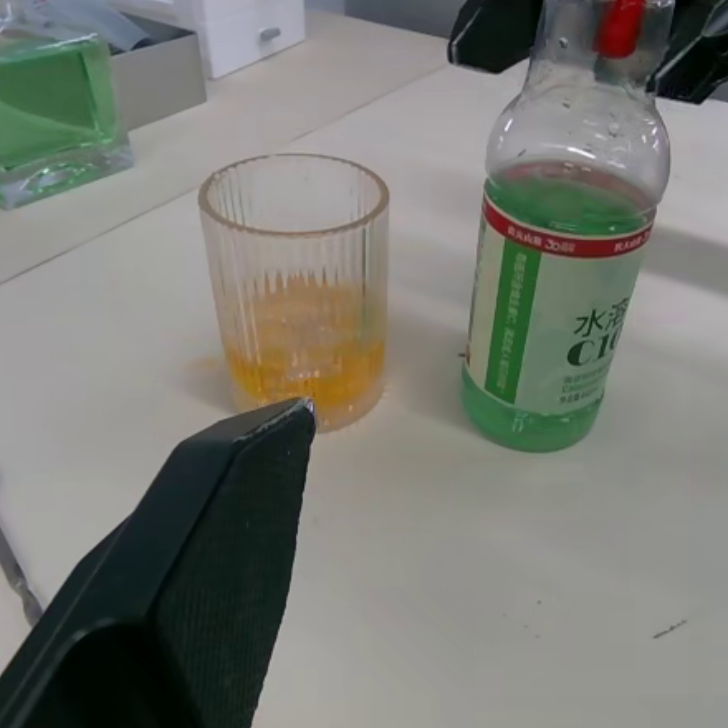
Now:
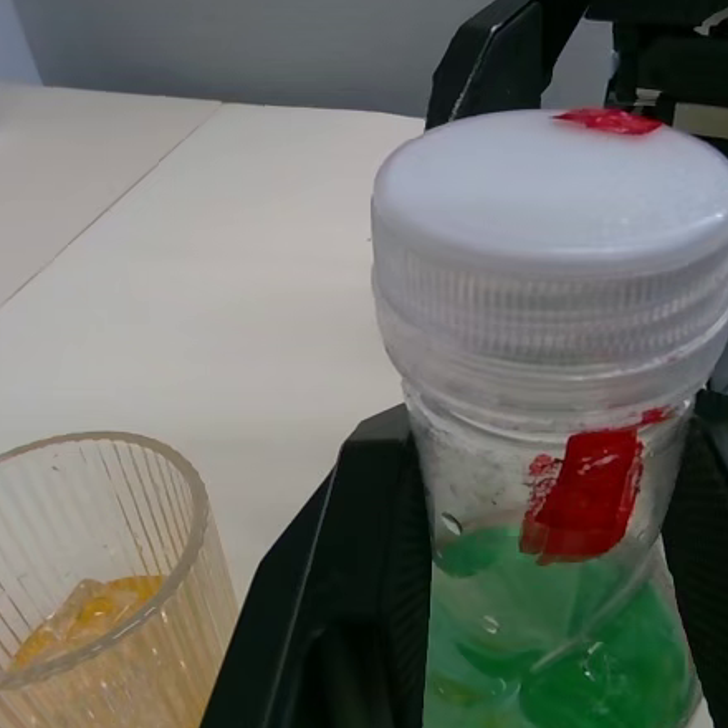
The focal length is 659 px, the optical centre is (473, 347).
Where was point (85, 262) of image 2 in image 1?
[346, 130]
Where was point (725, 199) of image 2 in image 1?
out of view
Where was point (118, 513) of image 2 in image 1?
[337, 214]
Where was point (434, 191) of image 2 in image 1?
out of view
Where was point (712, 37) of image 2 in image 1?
out of view
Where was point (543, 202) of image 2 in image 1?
out of view
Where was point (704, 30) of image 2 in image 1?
out of view
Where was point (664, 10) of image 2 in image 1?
out of view
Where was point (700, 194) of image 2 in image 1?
out of view
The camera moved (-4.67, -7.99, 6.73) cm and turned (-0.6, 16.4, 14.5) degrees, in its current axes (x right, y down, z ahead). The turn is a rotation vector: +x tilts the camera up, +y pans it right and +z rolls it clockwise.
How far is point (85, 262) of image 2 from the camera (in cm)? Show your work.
In image 1: (346, 130)
Lens distortion: small
Without the rotation = (346, 130) rotated by (0.6, -16.4, -14.5) degrees = (73, 165)
Disparity in y = 165 - 262 = -97 px
Pixels from centre = 165 - 347 = -182 px
Depth = (focal length × move down - pixels from centre × move ahead) / disparity = (659 × (-7.99) - (-182) × 6.73) / (-97) = (-5265.41 - (-1224.86)) / (-97) = -4040.55 / (-97) = 41.7 cm
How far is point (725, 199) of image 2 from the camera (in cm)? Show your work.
In image 1: out of view, so can't triangulate
Depth by eye ≈ 6.2 cm
